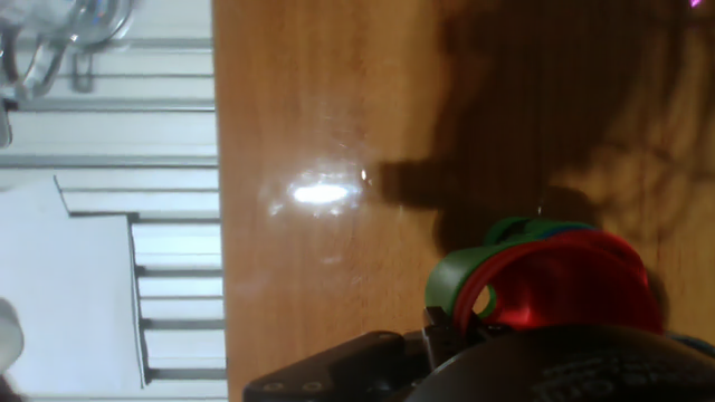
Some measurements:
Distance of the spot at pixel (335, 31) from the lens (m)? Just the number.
0.389

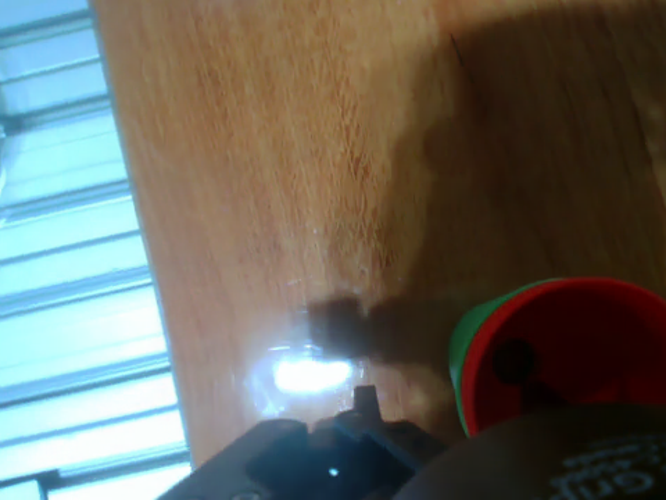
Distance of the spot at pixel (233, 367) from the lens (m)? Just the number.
0.312

